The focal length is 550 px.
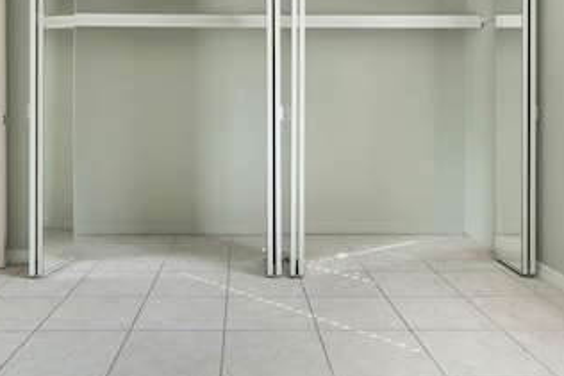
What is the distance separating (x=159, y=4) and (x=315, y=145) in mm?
1661

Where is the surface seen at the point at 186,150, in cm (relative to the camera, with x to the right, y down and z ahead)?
(-77, -31, 433)

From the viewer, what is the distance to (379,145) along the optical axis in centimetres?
439

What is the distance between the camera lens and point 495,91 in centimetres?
381

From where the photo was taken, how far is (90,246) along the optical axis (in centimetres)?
409

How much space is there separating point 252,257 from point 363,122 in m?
1.41

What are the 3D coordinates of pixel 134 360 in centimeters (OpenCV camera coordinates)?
(-61, 69, 233)

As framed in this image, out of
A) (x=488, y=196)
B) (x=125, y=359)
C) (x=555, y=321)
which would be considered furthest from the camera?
(x=488, y=196)

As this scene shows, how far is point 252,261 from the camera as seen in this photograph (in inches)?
149

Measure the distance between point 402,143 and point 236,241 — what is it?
153 cm

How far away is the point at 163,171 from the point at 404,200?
1.95 metres

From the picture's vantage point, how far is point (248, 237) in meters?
4.39

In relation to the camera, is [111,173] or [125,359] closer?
[125,359]

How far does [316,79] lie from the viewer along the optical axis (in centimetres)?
428

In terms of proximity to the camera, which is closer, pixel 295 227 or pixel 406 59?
pixel 295 227

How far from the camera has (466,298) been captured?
123 inches

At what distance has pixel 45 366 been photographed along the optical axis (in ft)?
7.46

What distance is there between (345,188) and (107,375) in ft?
8.61

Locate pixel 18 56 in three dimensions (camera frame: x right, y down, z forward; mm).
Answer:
(-1805, -905, 3576)

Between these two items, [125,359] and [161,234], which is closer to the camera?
[125,359]

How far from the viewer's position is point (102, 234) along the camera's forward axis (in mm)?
4396

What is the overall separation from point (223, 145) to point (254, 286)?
1423 millimetres

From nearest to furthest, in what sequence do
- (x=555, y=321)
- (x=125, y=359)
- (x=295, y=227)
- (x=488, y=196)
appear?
(x=125, y=359) < (x=555, y=321) < (x=295, y=227) < (x=488, y=196)
